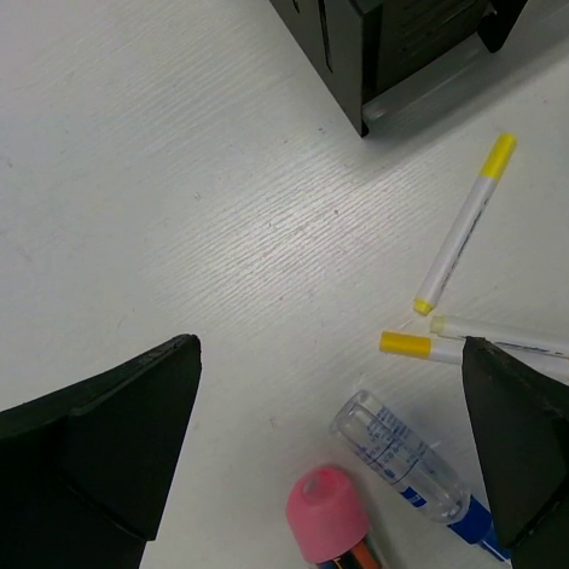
the yellow cap near (493, 168) less than 20 inches from the end effector fingertips
(Y/N) -> Y
